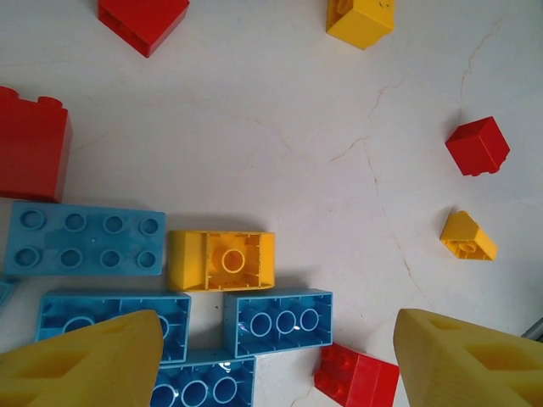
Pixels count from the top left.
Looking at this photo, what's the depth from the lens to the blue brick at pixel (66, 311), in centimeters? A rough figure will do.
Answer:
14cm
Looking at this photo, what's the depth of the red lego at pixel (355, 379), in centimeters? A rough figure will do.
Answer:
20cm
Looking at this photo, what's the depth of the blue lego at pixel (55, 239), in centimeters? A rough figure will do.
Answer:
15cm
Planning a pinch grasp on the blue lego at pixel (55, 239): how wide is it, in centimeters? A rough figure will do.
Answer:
3cm
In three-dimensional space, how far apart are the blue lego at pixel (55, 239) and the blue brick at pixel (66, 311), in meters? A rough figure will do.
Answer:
0.03m
